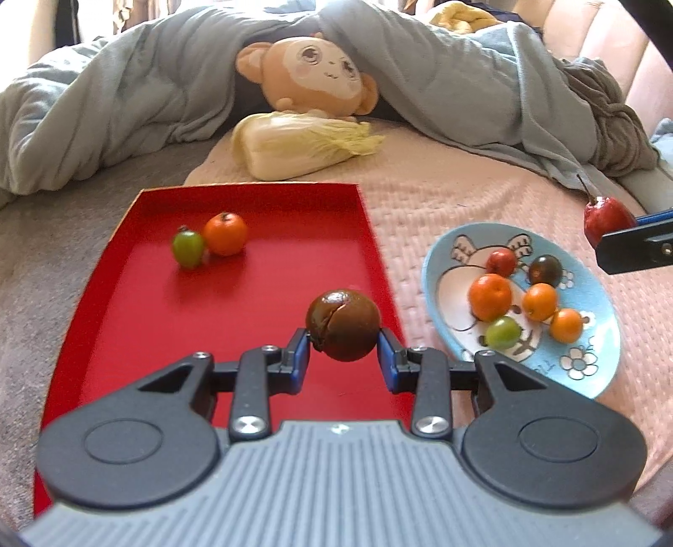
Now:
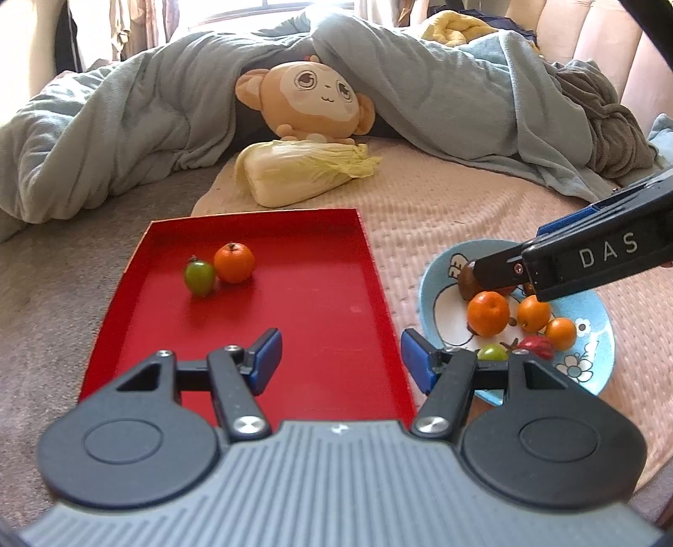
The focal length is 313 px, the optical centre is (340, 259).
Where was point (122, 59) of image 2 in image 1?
[122, 31]
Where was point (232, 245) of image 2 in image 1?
[225, 215]
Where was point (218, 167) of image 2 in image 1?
[214, 140]
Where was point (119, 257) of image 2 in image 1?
[107, 227]
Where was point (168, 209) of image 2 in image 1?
[160, 180]
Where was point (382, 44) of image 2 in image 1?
[389, 26]
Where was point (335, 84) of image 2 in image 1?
[339, 62]
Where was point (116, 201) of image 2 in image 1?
[108, 172]
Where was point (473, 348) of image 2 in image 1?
[477, 334]
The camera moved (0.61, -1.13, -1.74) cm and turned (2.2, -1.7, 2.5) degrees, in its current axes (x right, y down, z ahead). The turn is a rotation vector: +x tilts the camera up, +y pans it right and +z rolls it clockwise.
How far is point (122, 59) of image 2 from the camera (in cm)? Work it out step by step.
Same point in image 1: (122, 31)
Lens distortion: too large to triangulate
Depth by eye: about 138.8 cm
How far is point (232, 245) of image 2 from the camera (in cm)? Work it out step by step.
Same point in image 1: (225, 215)
Lens distortion: too large to triangulate
Depth by eye: about 27.9 cm
